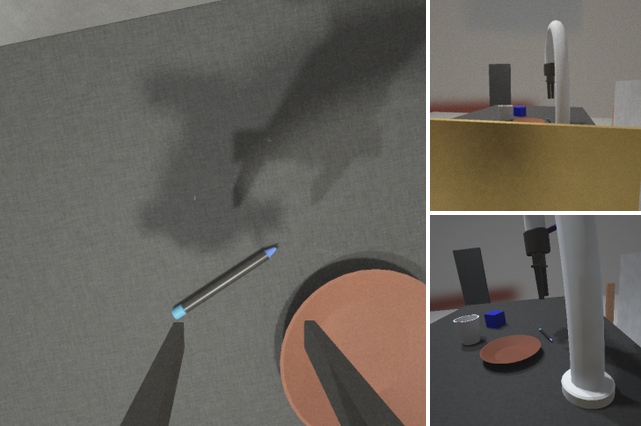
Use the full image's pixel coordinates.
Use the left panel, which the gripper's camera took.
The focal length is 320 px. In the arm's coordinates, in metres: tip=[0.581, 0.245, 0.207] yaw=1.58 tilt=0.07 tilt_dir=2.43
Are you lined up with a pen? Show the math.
Pen: pixel (223, 282)
Spot straight below the gripper: (228, 273)
Error right in the picture ≈ -0.005 m
Error up in the picture ≈ -0.007 m
Picture right, in the arm's axes = (cos(yaw), sin(yaw)) = (cos(1.58), sin(1.58)) = (-0.009, 1.000)
Picture up, in the arm's axes = (-sin(yaw), cos(yaw)) = (-1.000, -0.009)
Move = error right × picture right + error up × picture up = -0.005 × (-0.009, 1.000) + (-0.007) × (-1.000, -0.009) = (0.007, -0.005) m
Target = tip + move = (0.581, 0.245) + (0.007, -0.005) = (0.588, 0.240) m
Distance to move = √(0.007² + (-0.005)²) = 0.009 m
Lined up (within 0.02 m)? 0.009 < 0.02, so yes
